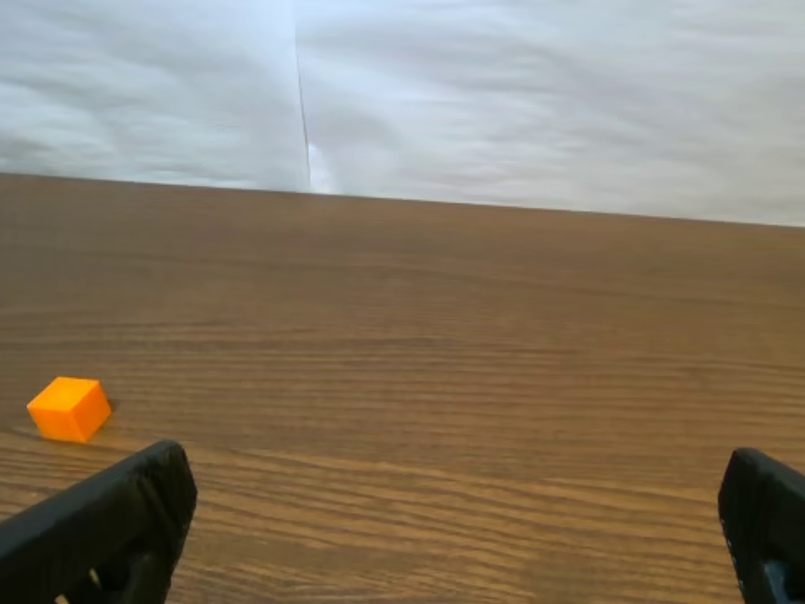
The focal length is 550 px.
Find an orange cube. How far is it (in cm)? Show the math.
Position in the image: (69, 408)
Edges: (44, 436), (100, 380)
Apparent span = sqrt((100 - 44)**2 + (436 - 380)**2) = 79 px
True span ~ 4.4 cm
Distance from the camera = focal length * true span / apparent span = 550 * 4.4 / 79 = 30.6 cm
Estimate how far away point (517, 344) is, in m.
0.416
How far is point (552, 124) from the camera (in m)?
0.581
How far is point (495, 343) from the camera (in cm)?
41.6
